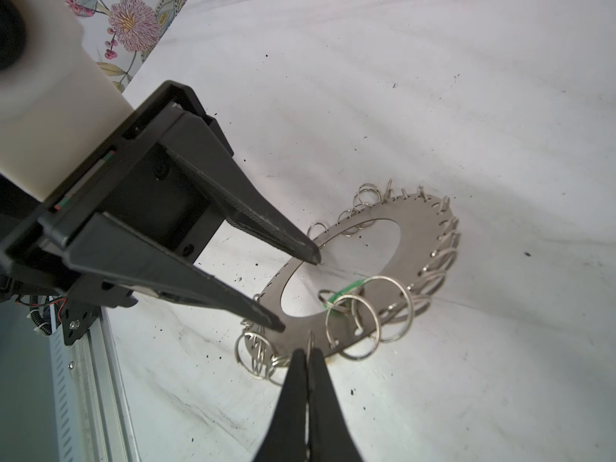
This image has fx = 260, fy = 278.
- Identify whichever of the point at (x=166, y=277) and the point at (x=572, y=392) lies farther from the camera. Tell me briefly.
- I'd go with the point at (x=572, y=392).
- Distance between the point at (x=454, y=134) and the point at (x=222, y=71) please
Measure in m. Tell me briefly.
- That's roughly 0.328 m.
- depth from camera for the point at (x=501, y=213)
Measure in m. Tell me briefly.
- Maybe 0.178 m.
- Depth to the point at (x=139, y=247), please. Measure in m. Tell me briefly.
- 0.096 m from the camera.
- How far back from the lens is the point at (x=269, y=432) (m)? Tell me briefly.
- Its depth is about 0.063 m.
